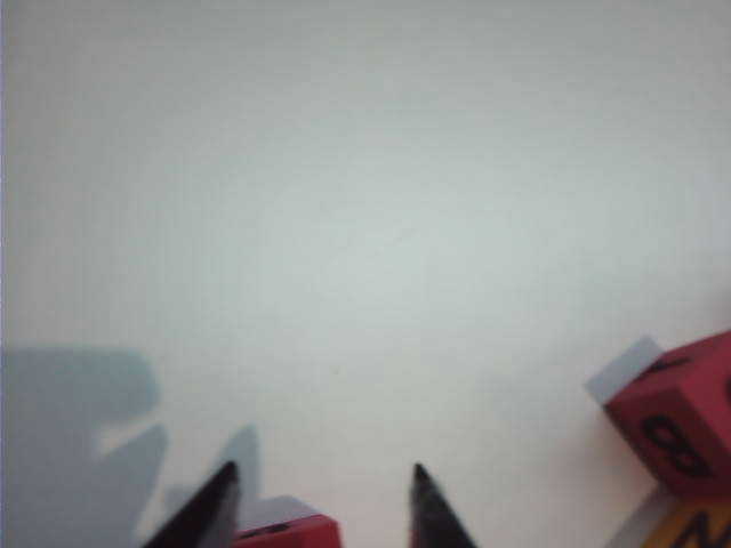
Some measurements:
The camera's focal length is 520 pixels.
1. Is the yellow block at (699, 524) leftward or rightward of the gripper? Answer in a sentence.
Horizontally, the yellow block at (699, 524) is offset from the gripper to the right.
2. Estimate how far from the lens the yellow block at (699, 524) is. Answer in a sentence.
The depth of the yellow block at (699, 524) is 8.5 inches.
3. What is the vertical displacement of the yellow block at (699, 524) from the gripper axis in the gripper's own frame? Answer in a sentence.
The up/down move of the end effector in its own frame that lines it up with the yellow block at (699, 524) is 4.6 inches down.
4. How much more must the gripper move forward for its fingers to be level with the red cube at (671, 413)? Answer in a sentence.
The along-axis distance from the fingertips to the red cube at (671, 413) works out to 4.0 inches.
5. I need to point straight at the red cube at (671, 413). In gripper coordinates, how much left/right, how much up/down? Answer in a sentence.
To line the gripper up with the red cube at (671, 413) in its own frame, it should move 5.3 inches right and 3.1 inches down.
